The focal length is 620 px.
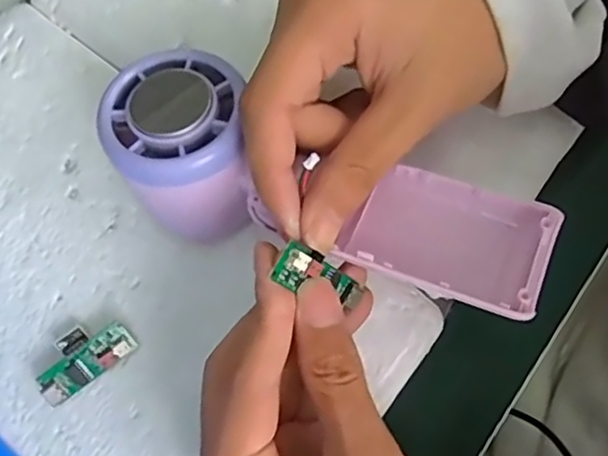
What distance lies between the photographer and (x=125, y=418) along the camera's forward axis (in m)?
0.250

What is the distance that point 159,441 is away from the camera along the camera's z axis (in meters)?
0.248

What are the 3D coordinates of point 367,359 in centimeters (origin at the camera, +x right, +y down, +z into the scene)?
(2.6, 5.4, 25.6)

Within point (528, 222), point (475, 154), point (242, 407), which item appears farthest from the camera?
point (475, 154)

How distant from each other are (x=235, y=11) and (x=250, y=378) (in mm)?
185

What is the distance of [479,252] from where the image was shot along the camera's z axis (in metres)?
0.226

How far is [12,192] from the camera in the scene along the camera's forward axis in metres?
0.273

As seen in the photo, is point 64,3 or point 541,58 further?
point 64,3

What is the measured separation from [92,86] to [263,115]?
12.1cm

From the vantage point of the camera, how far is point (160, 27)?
0.966 feet

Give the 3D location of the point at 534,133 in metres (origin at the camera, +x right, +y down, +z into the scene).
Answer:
(0.102, -0.042, 0.275)

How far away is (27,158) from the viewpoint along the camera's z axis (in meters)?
0.276

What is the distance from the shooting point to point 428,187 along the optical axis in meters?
0.231

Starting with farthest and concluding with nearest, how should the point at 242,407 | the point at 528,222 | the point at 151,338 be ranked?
1. the point at 151,338
2. the point at 528,222
3. the point at 242,407

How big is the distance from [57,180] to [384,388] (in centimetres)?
16.8

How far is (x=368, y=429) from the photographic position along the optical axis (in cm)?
19.4

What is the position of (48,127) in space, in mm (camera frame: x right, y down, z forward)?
(-115, -45, 279)

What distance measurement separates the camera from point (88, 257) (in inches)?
10.54

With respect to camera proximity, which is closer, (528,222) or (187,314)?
(528,222)

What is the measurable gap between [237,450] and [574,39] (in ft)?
0.608

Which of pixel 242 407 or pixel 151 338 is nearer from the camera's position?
pixel 242 407

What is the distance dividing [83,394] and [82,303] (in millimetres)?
37

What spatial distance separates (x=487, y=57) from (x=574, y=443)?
0.221 metres
